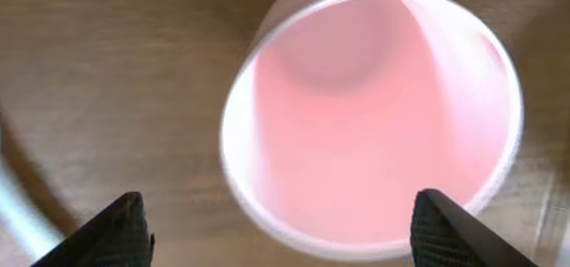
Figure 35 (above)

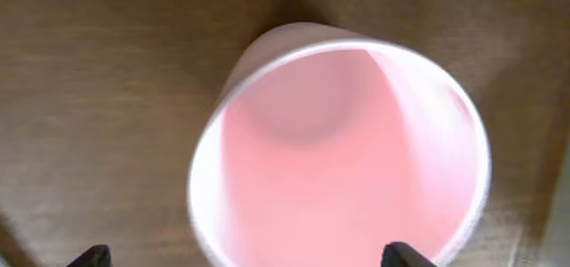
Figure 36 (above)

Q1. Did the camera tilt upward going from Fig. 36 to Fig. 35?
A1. no

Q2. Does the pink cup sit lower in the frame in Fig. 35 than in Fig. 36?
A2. no

